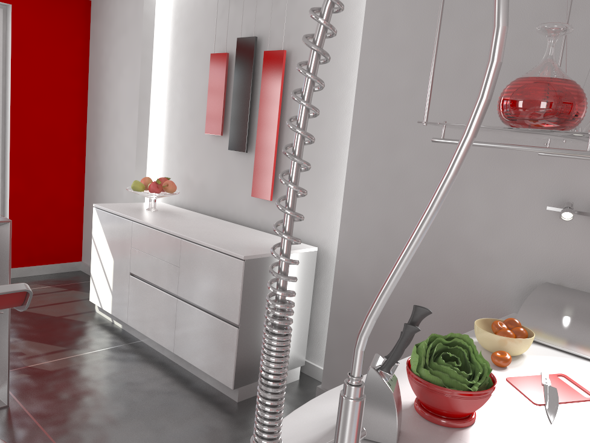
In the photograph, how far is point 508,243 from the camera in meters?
2.39

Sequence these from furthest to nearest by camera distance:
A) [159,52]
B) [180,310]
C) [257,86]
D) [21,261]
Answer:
[21,261], [159,52], [257,86], [180,310]

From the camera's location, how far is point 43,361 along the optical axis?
338cm

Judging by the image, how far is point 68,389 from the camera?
3.07 m

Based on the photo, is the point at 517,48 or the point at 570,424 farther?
the point at 517,48

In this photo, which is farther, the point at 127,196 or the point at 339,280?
the point at 127,196

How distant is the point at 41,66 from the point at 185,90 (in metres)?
1.47

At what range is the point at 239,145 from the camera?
388 centimetres

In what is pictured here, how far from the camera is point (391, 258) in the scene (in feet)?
9.28

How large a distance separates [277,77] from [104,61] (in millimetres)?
2162

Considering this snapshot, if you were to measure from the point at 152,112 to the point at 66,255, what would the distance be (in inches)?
67.7

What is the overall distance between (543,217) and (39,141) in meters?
4.37

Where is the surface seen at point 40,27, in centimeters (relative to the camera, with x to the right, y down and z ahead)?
(-225, -171, 476)

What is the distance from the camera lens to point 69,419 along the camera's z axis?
2.77 m

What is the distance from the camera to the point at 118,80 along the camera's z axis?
15.6 feet

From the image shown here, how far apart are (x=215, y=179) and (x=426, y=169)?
1.99m

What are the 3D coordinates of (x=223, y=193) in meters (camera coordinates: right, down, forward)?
(-0.55, -0.22, 4.13)

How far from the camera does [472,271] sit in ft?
8.25

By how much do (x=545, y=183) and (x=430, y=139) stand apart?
592mm

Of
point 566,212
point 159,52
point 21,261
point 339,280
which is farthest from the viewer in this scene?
point 21,261

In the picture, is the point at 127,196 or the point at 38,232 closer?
the point at 127,196

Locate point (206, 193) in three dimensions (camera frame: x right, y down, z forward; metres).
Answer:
(-0.70, -0.23, 4.27)

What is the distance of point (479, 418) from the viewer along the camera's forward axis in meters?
1.40
